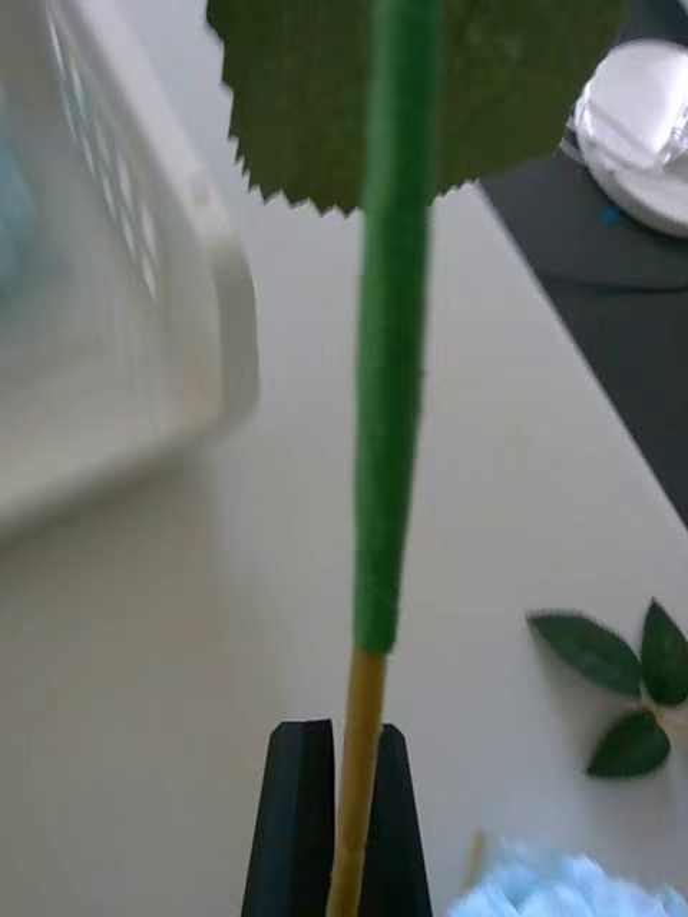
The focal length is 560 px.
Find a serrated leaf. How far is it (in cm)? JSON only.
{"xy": [588, 648], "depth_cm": 32.6}
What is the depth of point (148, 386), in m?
0.283
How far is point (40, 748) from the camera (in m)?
0.261
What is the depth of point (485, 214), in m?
0.386
